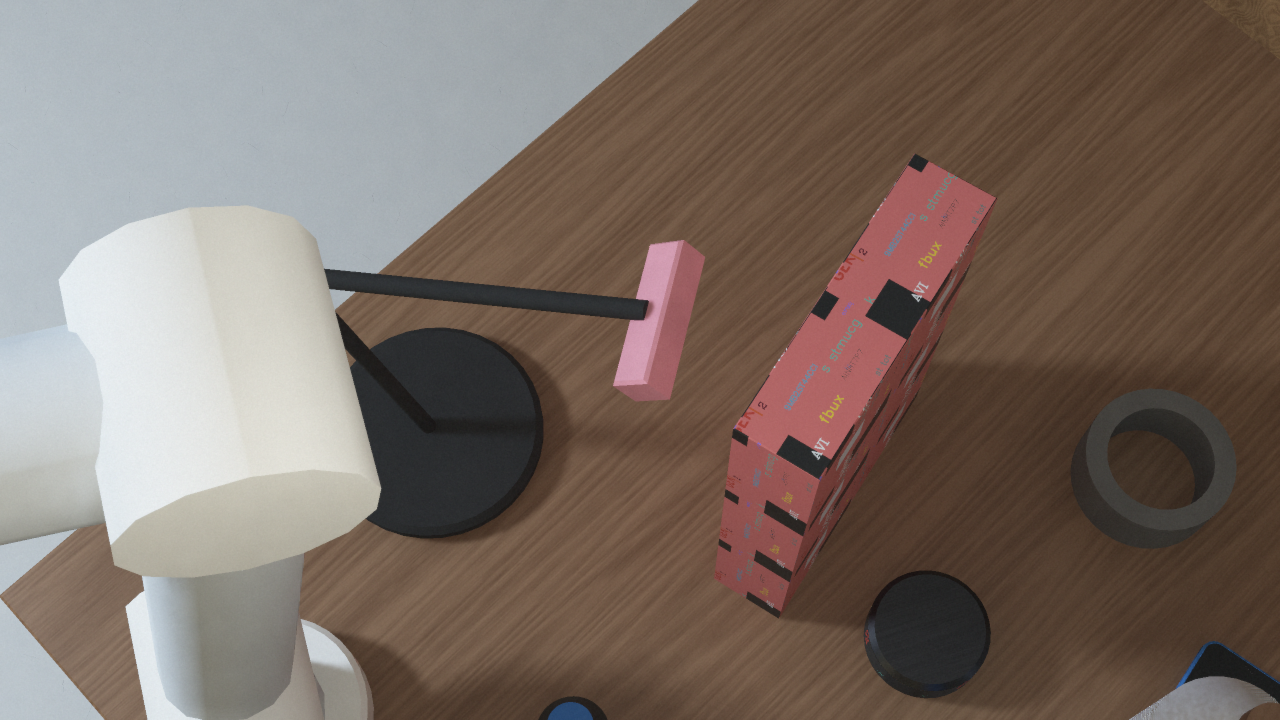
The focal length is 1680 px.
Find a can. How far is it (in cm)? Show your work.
Location: (927, 634)
Edges: (882, 678), (970, 589)
Size in pixels = √((970 - 882)² + (678 - 589)²) = 125 px
Real size ≈ 8.8 cm
Depth = focal length · real size / size in pixels = 1680 · 8.8 / 125 = 118.3 cm
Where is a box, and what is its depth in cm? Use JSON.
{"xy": [845, 383], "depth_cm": 92.0}
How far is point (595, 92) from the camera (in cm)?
136.4
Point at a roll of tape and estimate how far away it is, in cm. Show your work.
Location: (1181, 431)
Edges: (1094, 525), (1209, 411)
Size in pixels = √((1209 - 1094)² + (525 - 411)²) = 162 px
Real size ≈ 11.6 cm
Depth = focal length · real size / size in pixels = 1680 · 11.6 / 162 = 120.3 cm
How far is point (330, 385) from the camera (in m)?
0.633
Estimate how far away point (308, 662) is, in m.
1.036
